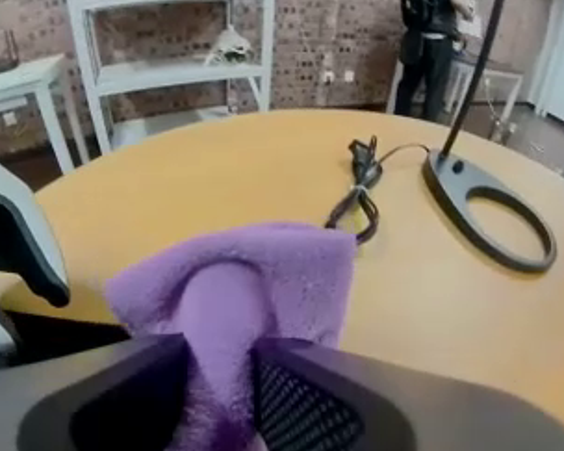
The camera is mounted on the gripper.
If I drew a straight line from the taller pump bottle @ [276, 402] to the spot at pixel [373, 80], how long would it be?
I can't answer that: there isn't a taller pump bottle in the photo.
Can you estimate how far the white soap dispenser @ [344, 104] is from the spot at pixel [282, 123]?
I don't see any white soap dispenser in this image.
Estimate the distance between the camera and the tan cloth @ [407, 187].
The camera can't see the tan cloth from here.
